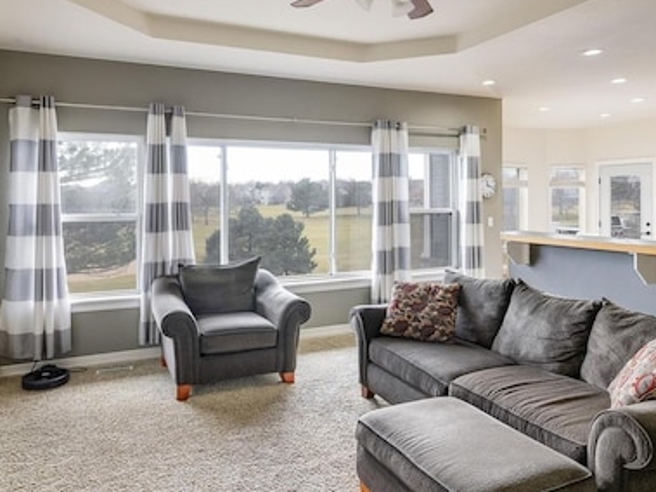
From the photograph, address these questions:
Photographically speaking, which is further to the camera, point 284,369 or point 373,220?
point 373,220

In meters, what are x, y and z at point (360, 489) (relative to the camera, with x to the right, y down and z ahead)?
(0.15, 1.13, 2.45)

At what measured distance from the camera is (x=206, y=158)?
4944 millimetres

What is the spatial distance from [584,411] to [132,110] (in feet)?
13.3

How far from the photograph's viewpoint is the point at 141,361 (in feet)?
15.0

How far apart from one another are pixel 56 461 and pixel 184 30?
10.2ft

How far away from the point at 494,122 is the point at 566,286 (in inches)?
99.4

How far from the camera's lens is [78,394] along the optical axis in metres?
3.79

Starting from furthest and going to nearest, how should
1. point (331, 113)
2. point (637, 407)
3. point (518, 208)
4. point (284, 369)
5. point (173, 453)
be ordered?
1. point (518, 208)
2. point (331, 113)
3. point (284, 369)
4. point (173, 453)
5. point (637, 407)

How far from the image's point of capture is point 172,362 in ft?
12.5

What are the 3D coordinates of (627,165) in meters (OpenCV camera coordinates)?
(4.59, -1.24, 8.00)

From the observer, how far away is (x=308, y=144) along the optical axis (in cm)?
530

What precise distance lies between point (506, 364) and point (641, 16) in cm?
249

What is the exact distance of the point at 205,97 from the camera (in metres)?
4.77

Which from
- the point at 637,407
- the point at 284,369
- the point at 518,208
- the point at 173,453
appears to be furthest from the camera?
the point at 518,208

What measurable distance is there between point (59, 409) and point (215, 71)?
3.13 meters

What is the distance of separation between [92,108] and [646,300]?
4.63 m

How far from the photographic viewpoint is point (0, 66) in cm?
409

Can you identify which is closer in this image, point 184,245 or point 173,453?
point 173,453

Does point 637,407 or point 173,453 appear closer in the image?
point 637,407

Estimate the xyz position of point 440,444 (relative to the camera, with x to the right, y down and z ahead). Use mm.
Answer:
(422, 745, 1978)

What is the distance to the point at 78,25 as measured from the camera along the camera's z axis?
3598 millimetres

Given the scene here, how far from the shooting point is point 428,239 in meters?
6.03
